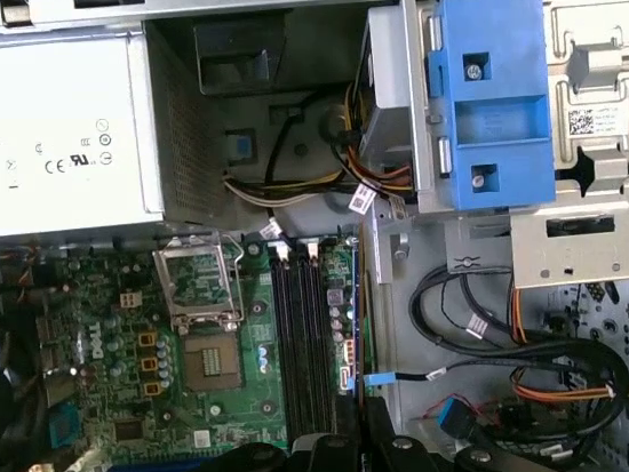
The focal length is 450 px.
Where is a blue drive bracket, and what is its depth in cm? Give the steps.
Pixel: (486, 73)
Edge pixels: (443, 104), (548, 97)
Size in pixels = sqrt((548 - 443)**2 + (104 - 97)**2) = 105 px
Actual size ~ 4.1 cm
Distance = focal length * actual size / size in pixels = 450 * 4.1 / 105 = 17.6 cm
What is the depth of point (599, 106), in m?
0.184
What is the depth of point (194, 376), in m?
0.331
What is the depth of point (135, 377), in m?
0.332
